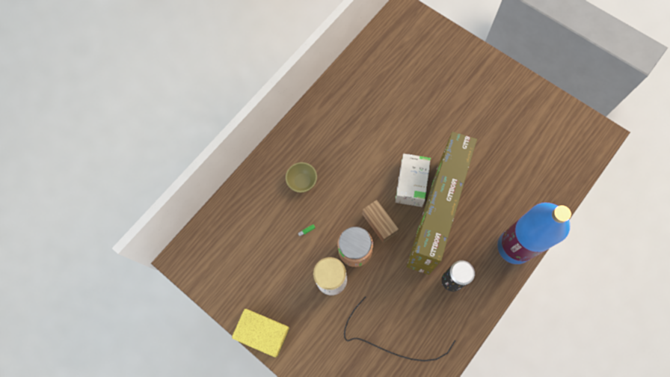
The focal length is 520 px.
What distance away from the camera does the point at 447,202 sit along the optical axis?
1.125m

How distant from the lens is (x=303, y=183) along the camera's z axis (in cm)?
135.2

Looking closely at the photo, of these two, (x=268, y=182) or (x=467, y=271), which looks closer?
(x=467, y=271)

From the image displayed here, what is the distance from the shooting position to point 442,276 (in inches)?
49.46

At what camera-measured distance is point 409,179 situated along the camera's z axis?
128.4 cm

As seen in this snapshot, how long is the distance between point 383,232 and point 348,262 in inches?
4.45

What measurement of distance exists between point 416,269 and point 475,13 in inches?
60.00

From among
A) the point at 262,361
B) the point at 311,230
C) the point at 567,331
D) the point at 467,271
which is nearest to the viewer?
the point at 467,271

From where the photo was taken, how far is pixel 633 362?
1.859 m

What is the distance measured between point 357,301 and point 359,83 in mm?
595

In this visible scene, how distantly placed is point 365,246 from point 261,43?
1442 mm

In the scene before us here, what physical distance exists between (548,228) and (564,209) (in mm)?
54

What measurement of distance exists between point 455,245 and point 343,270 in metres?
0.308

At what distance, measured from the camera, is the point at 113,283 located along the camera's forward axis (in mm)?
2025

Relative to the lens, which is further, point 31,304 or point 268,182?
point 31,304

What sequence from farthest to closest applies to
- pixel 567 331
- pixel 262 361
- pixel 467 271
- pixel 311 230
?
pixel 567 331 > pixel 311 230 > pixel 262 361 > pixel 467 271

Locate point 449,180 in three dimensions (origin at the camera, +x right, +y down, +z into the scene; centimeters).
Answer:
(25.3, -1.7, 114.0)

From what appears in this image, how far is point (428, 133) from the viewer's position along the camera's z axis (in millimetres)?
1386

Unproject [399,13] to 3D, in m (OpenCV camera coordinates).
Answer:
(0.188, -0.510, 1.507)

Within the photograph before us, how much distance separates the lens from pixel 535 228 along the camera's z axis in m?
1.043

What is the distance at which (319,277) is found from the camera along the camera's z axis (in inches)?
46.01

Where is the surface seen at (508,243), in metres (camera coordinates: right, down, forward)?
(0.401, 0.127, 1.194)
